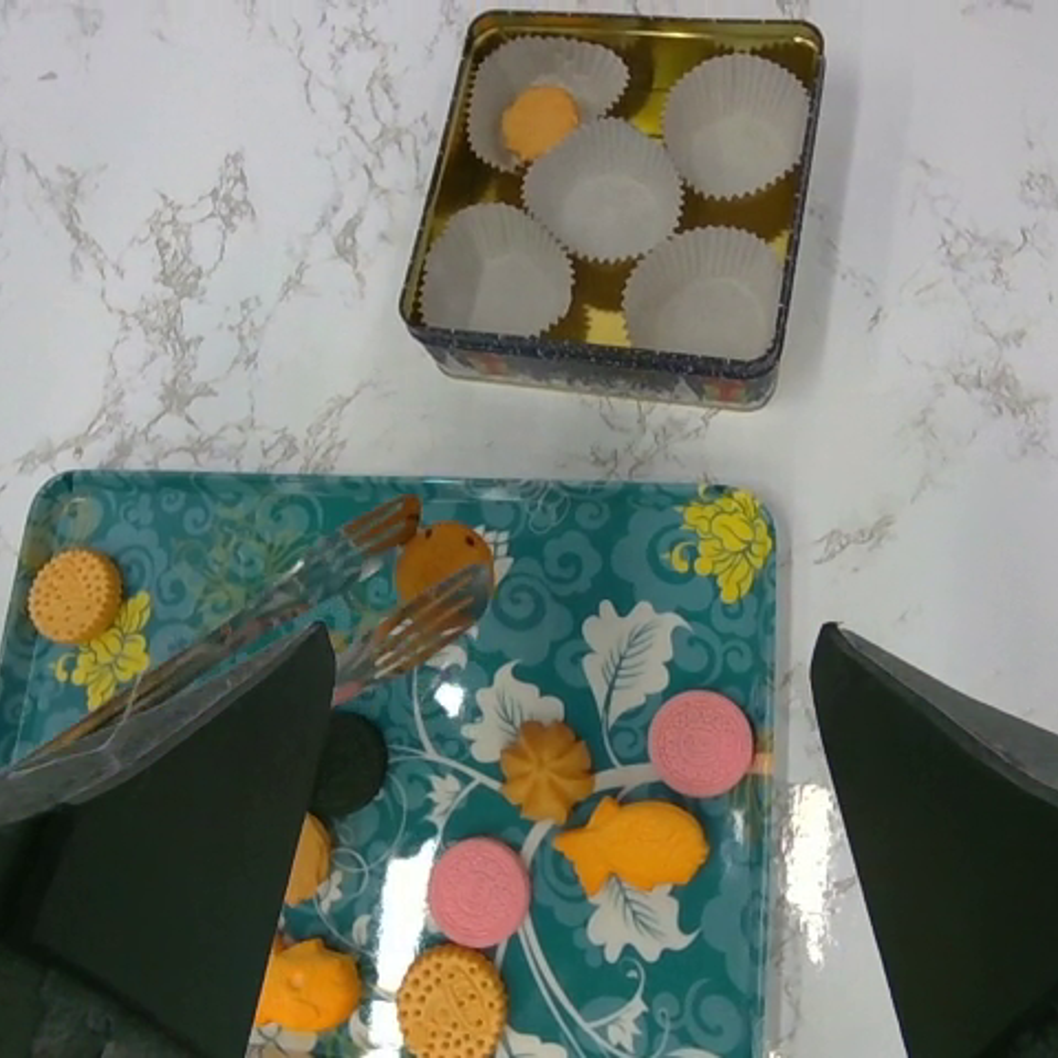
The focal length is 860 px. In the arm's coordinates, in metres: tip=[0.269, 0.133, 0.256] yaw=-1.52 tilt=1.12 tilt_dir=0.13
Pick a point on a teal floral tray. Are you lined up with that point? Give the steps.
Teal floral tray: pixel (638, 589)
Going straight down, the gripper lands at: (669, 711)
Gap right in the image ≈ -0.012 m
Gap up in the image ≈ 0.055 m
Image right, in the arm's axes = (cos(yaw), sin(yaw)) = (cos(-1.52), sin(-1.52)) = (0.051, -0.999)
Image up, in the arm's axes = (-sin(yaw), cos(yaw)) = (0.999, 0.051)
Move = gap right · image right + gap up · image up = -0.012 · (0.051, -0.999) + 0.055 · (0.999, 0.051) = (0.054, 0.015) m
Target = tip + move = (0.269, 0.133) + (0.054, 0.015) = (0.323, 0.148) m
Distance to move = √(0.054² + 0.015²) = 0.056 m
Lined up (within 0.02 m)? 0.056 ≥ 0.02, so no
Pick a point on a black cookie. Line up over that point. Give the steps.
Black cookie: pixel (349, 781)
Going straight down, the gripper lands at: (669, 711)
Gap right in the image ≈ -0.142 m
Gap up in the image ≈ -0.029 m
Image right, in the arm's axes = (cos(yaw), sin(yaw)) = (cos(-1.52), sin(-1.52)) = (0.051, -0.999)
Image up, in the arm's axes = (-sin(yaw), cos(yaw)) = (0.999, 0.051)
Move = gap right · image right + gap up · image up = -0.142 · (0.051, -0.999) + (-0.029) · (0.999, 0.051) = (-0.036, 0.140) m
Target = tip + move = (0.269, 0.133) + (-0.036, 0.140) = (0.233, 0.273) m
Distance to move = √((-0.036)² + 0.140²) = 0.145 m
Lined up to begin with (within 0.02 m)? 0.145 ≥ 0.02, so no
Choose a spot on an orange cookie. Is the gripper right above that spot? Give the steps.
Orange cookie: pixel (76, 600)
Going straight down, the gripper lands at: (669, 711)
Gap right in the image ≈ -0.292 m
Gap up in the image ≈ 0.058 m
Image right, in the arm's axes = (cos(yaw), sin(yaw)) = (cos(-1.52), sin(-1.52)) = (0.051, -0.999)
Image up, in the arm's axes = (-sin(yaw), cos(yaw)) = (0.999, 0.051)
Move = gap right · image right + gap up · image up = -0.292 · (0.051, -0.999) + 0.058 · (0.999, 0.051) = (0.043, 0.295) m
Target = tip + move = (0.269, 0.133) + (0.043, 0.295) = (0.312, 0.428) m
Distance to move = √(0.043² + 0.295²) = 0.298 m
Lined up (within 0.02 m)? 0.298 ≥ 0.02, so no
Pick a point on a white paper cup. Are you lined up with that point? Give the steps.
White paper cup: pixel (737, 111)
Going straight down, the gripper lands at: (669, 711)
Gap right in the image ≈ 0.046 m
Gap up in the image ≈ 0.285 m
Image right, in the arm's axes = (cos(yaw), sin(yaw)) = (cos(-1.52), sin(-1.52)) = (0.051, -0.999)
Image up, in the arm's axes = (-sin(yaw), cos(yaw)) = (0.999, 0.051)
Move = gap right · image right + gap up · image up = 0.046 · (0.051, -0.999) + 0.285 · (0.999, 0.051) = (0.287, -0.031) m
Target = tip + move = (0.269, 0.133) + (0.287, -0.031) = (0.556, 0.102) m
Distance to move = √(0.287² + (-0.031)²) = 0.289 m
Lined up (within 0.02 m)? 0.289 ≥ 0.02, so no
